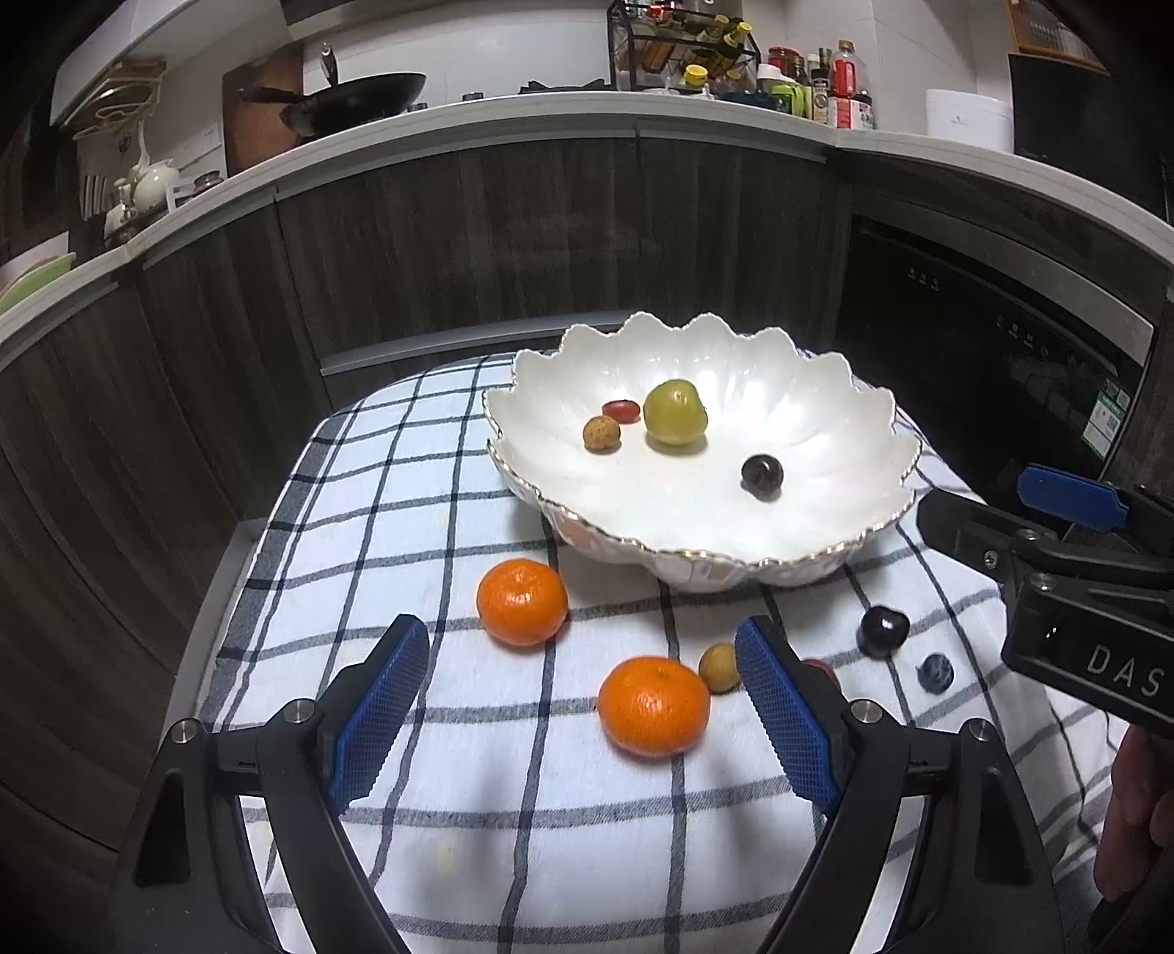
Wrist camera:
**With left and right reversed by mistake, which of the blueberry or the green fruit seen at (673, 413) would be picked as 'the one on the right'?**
the green fruit

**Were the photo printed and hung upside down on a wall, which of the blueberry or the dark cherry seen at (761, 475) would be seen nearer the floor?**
the dark cherry

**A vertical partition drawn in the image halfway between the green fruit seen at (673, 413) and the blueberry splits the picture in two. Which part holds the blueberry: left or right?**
right

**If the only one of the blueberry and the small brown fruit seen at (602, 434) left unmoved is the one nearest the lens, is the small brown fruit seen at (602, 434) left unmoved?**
no

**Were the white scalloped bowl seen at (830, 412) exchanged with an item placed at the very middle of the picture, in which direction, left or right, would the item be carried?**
right

